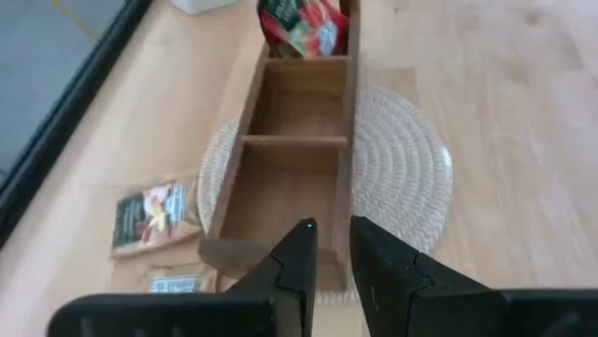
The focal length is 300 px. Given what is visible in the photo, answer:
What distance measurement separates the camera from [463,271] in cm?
18.9

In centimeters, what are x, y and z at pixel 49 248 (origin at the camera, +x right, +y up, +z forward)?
(-20.8, -6.3, 24.7)

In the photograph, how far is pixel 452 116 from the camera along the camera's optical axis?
250 mm

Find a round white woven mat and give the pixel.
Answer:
[402, 168]

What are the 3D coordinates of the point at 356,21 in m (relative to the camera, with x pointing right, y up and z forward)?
(0.045, 0.123, 0.249)

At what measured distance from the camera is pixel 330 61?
232 millimetres

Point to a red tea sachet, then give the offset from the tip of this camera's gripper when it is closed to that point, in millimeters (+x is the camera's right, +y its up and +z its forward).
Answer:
(299, 26), offset (-12, 129, 121)

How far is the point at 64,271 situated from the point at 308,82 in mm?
245

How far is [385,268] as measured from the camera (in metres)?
0.069

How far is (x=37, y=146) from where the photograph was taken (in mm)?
288

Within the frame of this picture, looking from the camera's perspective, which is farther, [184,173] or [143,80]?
[143,80]

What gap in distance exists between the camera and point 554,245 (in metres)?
0.188

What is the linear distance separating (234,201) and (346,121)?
89 millimetres

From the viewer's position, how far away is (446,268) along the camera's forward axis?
66mm

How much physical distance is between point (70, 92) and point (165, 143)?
13.9 centimetres

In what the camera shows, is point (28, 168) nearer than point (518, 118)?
No

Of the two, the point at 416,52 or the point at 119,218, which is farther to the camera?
the point at 416,52

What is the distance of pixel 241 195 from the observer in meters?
0.199

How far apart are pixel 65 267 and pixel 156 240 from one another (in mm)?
77
